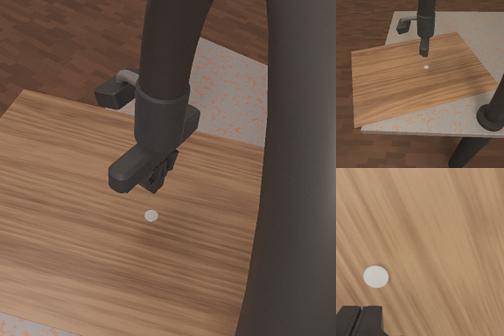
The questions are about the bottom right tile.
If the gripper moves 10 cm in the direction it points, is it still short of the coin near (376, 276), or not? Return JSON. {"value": false}
